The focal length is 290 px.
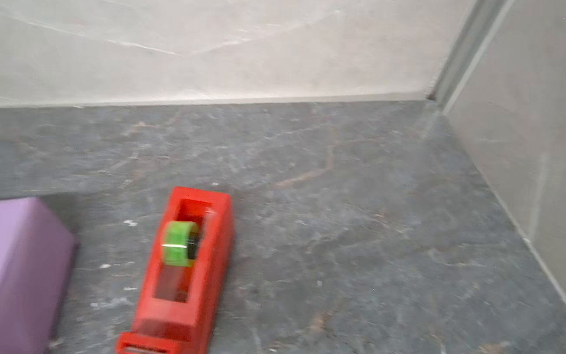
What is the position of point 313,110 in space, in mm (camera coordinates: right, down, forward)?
(49, -98, 487)

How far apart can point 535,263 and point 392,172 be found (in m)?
0.187

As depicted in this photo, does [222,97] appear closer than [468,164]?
No

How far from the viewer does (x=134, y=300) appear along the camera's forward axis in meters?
0.276

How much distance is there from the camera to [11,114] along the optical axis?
0.432m

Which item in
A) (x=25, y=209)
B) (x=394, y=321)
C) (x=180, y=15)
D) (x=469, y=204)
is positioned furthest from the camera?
(x=180, y=15)

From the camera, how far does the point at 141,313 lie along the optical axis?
0.224 metres

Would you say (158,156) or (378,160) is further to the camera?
(378,160)

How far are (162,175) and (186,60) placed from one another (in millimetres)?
189

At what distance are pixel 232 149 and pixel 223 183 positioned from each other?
0.197 ft

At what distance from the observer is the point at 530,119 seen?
0.414m

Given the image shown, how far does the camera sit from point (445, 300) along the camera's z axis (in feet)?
0.991

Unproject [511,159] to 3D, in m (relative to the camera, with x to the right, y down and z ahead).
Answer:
(0.331, -0.021, 0.437)

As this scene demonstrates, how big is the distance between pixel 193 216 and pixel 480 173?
400 mm

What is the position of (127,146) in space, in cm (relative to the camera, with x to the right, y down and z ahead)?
(-21.8, -3.8, 40.7)

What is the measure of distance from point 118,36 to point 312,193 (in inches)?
13.66

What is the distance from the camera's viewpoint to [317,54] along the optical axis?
490 millimetres

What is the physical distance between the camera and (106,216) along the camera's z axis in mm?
334

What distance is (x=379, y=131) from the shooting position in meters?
0.468

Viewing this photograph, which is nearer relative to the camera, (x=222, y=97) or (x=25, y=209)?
(x=25, y=209)

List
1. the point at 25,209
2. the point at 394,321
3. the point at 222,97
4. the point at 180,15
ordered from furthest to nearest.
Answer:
the point at 222,97 → the point at 180,15 → the point at 394,321 → the point at 25,209

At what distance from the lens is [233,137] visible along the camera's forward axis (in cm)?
43.4

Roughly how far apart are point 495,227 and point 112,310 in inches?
17.61
